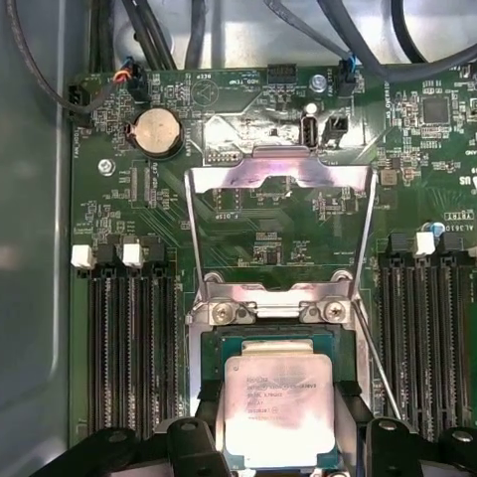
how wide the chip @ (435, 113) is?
around 1.1 cm
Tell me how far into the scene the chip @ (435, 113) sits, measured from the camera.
around 17.3 cm
